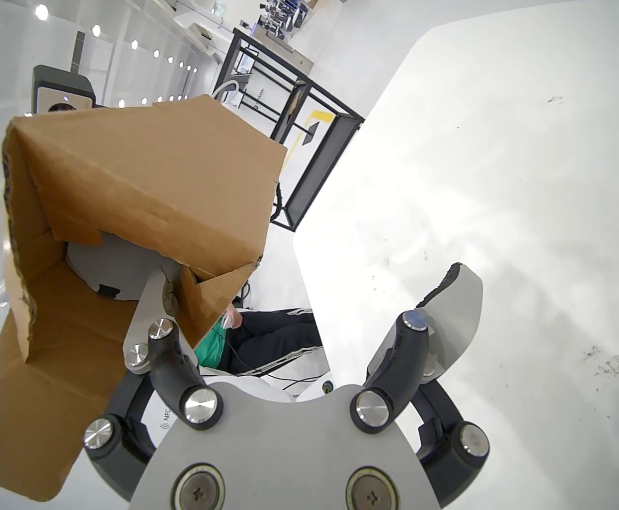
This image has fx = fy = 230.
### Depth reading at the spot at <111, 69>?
Approximately 4.10 m

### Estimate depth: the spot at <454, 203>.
Approximately 0.29 m

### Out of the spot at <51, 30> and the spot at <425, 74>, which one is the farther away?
The spot at <51, 30>

